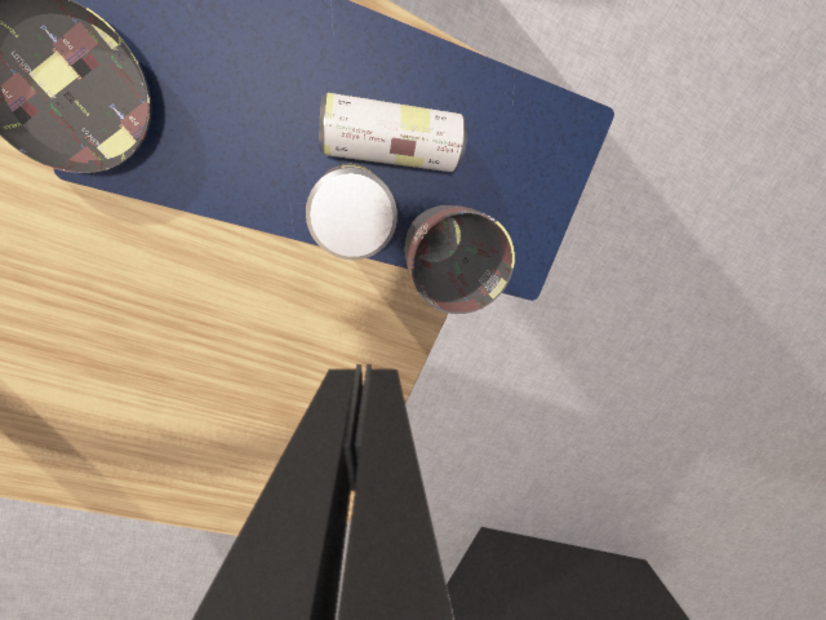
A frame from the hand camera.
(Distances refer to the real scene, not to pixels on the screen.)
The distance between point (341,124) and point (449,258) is 18.4 cm.
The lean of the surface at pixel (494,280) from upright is 1 degree.
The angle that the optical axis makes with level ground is 67 degrees.
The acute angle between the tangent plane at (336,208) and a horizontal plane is 0 degrees.
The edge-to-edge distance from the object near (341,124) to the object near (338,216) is 0.5 cm.
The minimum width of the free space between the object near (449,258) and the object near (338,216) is 1.9 cm.
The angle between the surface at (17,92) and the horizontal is 0 degrees.
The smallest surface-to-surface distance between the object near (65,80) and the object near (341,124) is 14.4 cm.
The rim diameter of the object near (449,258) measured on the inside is 8.7 cm.
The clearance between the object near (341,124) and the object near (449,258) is 3.3 cm.
